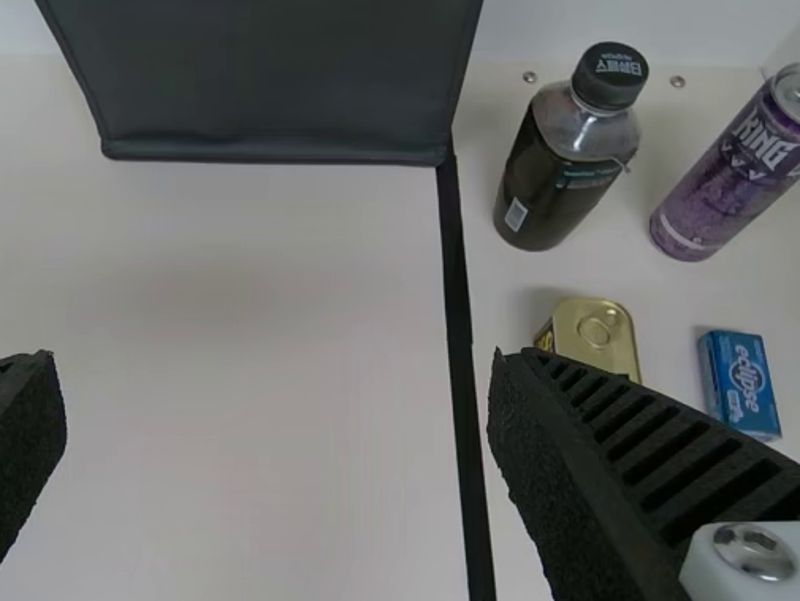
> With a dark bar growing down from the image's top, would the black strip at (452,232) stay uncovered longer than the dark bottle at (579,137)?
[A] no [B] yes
[B] yes
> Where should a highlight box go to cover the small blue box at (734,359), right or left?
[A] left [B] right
[B] right
